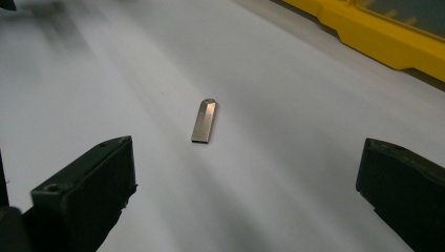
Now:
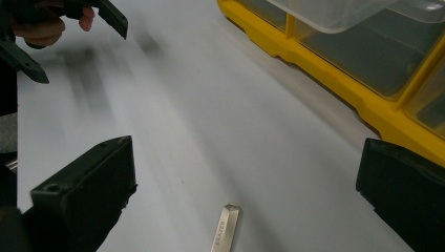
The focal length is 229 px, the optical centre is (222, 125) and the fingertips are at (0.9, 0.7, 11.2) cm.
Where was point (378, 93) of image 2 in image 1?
out of view
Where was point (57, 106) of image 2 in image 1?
[30, 51]
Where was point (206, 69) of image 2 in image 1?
[179, 7]
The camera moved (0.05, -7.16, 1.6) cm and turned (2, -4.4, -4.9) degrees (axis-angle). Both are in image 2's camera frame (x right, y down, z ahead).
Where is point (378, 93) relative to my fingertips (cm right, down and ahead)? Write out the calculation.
Match in image 1: out of view, so can't triangulate
Depth by eye ~ 17.6 cm
Right of the camera = (x - centre x) * depth / focal length = (378 - 222) * 17.6 / 229 = 12.0 cm
Down from the camera = (y - centre y) * depth / focal length = (93 - 125) * 17.6 / 229 = -2.5 cm
Offset = (right, down, depth) - fingertips = (12.0, -2.5, 17.6) - (0.9, 0.7, 11.2) = (11.1, -3.2, 6.4) cm
Between the fingers? no
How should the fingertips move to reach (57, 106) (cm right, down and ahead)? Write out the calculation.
Match in image 1: (30, 51)
Lens distortion: small
With the camera's turn undone = (30, 51) rotated by (-2, 4.4, 4.9) degrees = (66, 49)
Parallax in y = 49 - 106 = -57 px
Pixels from centre = 49 - 125 = -76 px
Depth = (focal length * move down - pixels from centre * move ahead) / parallax = (229 * (-7.16) - (-76) * 1.6) / (-57) = (-1639.64 - (-121.6)) / (-57) = -1518.04 / (-57) = 26.6 cm
Right of the camera ~ -19.3 cm
Down from the camera ~ -2.3 cm
Offset = (right, down, depth) - fingertips = (-19.3, -2.3, 26.6) - (0.9, 0.7, 11.2) = (-20.2, -3.0, 15.4) cm
Between the fingers? no
